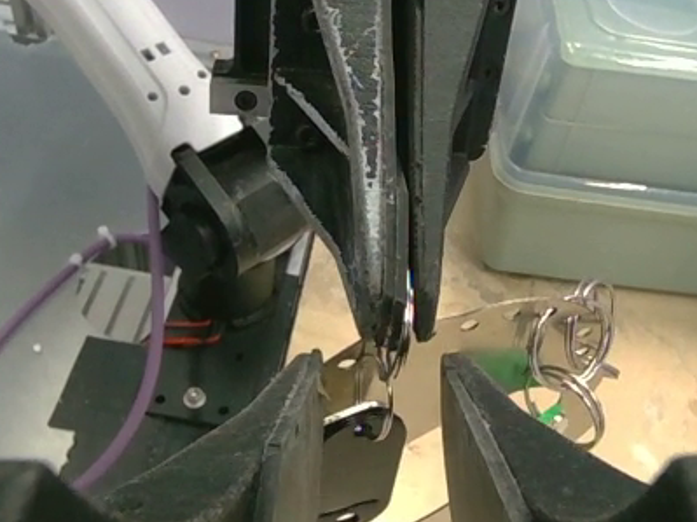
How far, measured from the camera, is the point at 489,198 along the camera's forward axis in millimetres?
533

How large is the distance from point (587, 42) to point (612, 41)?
0.053ft

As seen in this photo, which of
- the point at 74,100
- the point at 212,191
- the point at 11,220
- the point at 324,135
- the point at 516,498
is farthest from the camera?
the point at 74,100

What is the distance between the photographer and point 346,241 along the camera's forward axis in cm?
16.0

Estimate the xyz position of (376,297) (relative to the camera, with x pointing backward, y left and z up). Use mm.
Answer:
(-140, -5, -7)

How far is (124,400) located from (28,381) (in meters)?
0.061

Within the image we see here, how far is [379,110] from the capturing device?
14.6 centimetres

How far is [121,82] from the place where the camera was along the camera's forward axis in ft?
1.416

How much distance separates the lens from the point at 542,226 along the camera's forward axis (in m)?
0.528

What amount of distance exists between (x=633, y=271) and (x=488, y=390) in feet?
1.618

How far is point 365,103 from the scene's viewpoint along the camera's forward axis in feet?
0.479

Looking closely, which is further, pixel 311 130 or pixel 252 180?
pixel 252 180

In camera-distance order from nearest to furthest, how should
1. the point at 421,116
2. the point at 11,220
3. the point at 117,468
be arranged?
the point at 421,116
the point at 117,468
the point at 11,220

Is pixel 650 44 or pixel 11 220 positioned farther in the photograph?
pixel 11 220

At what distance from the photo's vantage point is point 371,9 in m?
0.148

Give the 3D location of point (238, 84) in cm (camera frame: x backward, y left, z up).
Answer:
(-19.9, 2.9, 4.7)

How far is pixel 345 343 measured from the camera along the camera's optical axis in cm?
53.5

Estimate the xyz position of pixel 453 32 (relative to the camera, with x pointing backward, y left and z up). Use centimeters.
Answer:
(-15.1, -2.1, 4.7)

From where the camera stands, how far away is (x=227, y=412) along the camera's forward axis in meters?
0.484

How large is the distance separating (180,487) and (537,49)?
1.467ft

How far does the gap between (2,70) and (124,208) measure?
204mm

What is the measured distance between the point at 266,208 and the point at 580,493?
397 mm

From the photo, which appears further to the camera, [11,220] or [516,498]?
[11,220]
